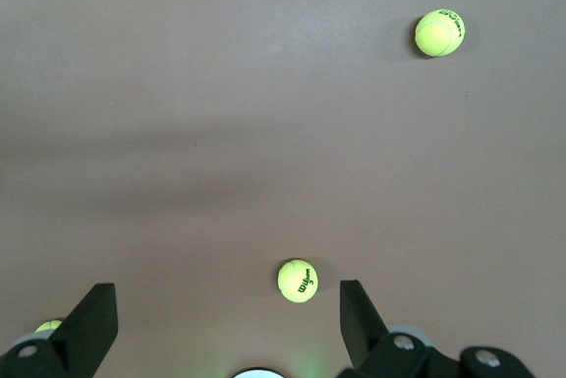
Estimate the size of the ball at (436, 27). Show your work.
True size: about 6.5 cm
Endpoints: (429, 12), (449, 52)
Size in the image = sqrt((449 - 429)^2 + (52 - 12)^2) = 45 px
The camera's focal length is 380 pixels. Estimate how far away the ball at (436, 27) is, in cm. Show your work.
Depth = focal length * true size / size in the image = 380 * 6.5 / 45 = 54.9 cm
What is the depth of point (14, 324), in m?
0.726
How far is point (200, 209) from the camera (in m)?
0.666
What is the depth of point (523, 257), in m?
0.666
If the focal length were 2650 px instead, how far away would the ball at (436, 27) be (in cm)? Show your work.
Depth = focal length * true size / size in the image = 2650 * 6.5 / 45 = 382.8 cm
